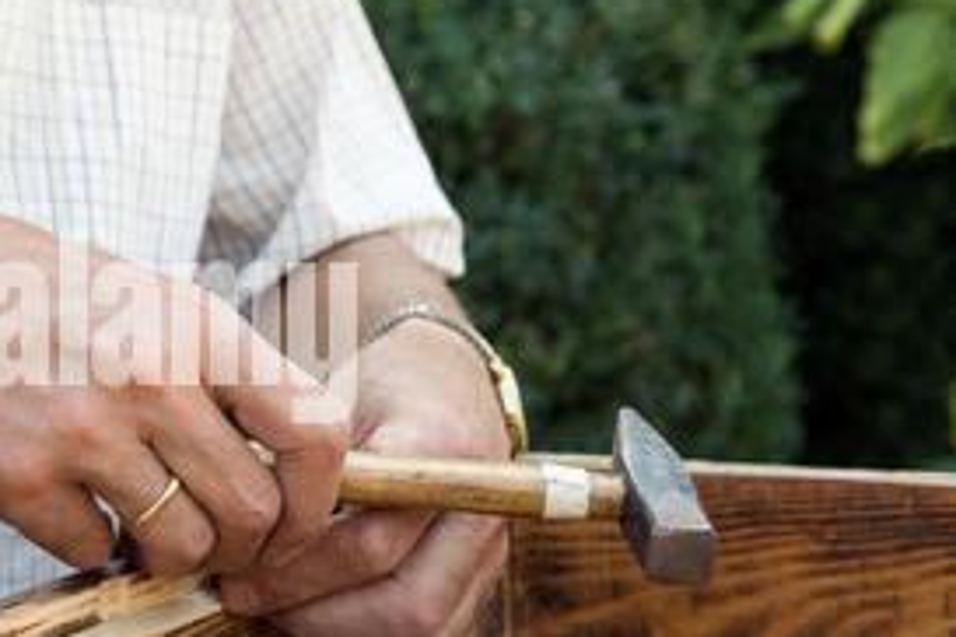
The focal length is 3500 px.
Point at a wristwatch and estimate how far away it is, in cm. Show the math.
Pixel: (485, 355)
Endpoints: (400, 306), (527, 425)
Span in pixels = sqrt((527 - 400)^2 + (425 - 306)^2) = 174 px
Real span ≈ 6.0 cm
Distance from the camera = focal length * real span / span in pixels = 3500 * 6.0 / 174 = 120.7 cm
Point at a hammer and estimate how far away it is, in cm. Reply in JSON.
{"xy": [439, 484], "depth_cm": 106.2}
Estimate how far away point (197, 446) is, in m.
1.010
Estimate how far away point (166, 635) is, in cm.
104.6
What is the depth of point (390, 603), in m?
1.111
